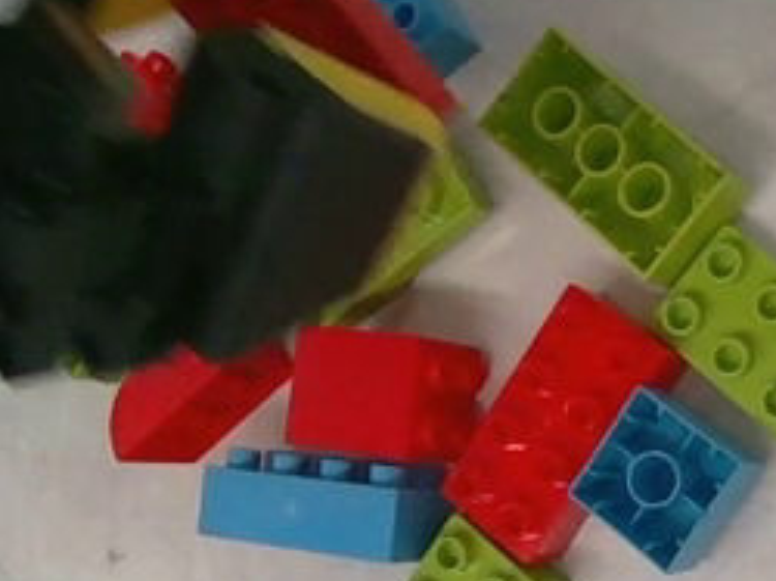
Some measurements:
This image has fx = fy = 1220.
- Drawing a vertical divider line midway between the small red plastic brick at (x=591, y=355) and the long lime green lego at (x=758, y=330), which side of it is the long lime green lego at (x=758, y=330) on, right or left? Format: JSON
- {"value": "right"}
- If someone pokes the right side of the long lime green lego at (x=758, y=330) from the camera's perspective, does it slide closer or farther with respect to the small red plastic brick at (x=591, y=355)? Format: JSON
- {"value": "closer"}
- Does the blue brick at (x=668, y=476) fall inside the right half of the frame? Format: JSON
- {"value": "yes"}
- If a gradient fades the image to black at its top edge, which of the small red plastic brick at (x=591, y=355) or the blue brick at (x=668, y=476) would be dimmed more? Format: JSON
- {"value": "the small red plastic brick"}
